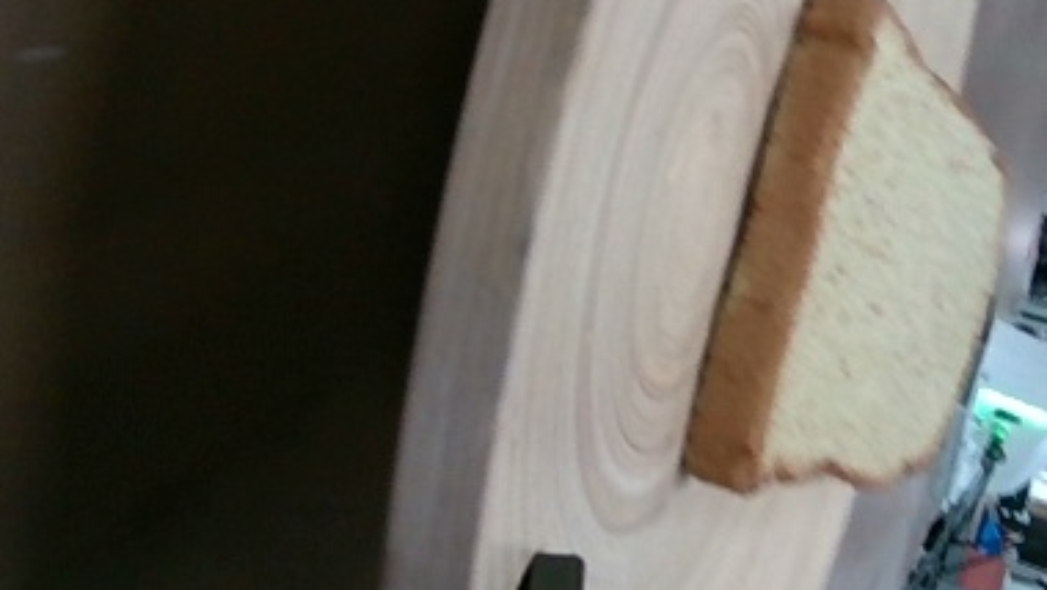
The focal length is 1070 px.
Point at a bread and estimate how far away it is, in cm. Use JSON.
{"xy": [849, 318], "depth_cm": 23.9}
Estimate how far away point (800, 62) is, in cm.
22.2
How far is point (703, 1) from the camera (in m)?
0.180
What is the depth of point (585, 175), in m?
0.157
